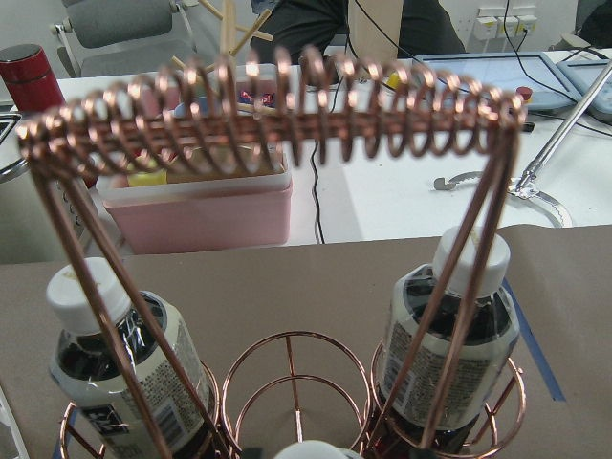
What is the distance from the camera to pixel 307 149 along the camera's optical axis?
812 mm

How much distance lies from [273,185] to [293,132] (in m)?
0.481

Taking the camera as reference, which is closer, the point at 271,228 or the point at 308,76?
the point at 308,76

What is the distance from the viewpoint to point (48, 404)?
1.220ft

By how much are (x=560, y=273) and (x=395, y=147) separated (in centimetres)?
44.9

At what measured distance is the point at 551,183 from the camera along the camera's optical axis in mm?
725

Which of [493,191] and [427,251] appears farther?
[427,251]

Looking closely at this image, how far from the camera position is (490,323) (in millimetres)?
202

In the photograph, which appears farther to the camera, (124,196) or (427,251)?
(124,196)

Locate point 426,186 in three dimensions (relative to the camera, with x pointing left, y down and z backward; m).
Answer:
(-0.197, -0.074, -0.728)

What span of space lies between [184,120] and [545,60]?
3.637 ft

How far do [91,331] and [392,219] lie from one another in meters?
0.535

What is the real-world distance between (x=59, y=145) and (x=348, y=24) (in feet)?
3.322

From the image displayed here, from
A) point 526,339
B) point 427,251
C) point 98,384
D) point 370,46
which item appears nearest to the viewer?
point 98,384

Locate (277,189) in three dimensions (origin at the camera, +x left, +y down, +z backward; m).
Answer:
(0.036, -0.053, -0.561)

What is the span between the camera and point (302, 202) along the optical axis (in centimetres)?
70.7

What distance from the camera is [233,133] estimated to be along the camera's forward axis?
7.8 cm

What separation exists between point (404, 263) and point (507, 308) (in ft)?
0.859

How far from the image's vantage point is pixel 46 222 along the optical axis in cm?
53.6

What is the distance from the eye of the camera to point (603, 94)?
869mm

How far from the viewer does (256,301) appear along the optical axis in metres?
0.442

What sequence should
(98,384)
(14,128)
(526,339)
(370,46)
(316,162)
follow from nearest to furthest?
(98,384), (526,339), (14,128), (316,162), (370,46)

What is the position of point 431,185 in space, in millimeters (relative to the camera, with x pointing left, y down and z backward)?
(-205, -76, -730)
